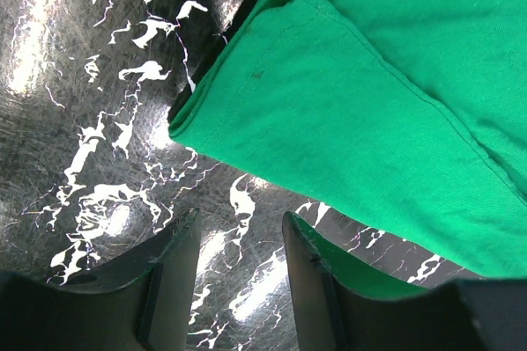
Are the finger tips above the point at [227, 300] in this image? Yes.
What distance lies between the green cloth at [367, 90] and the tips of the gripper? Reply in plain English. Estimated at 10.7 centimeters.
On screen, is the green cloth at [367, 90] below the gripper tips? No.
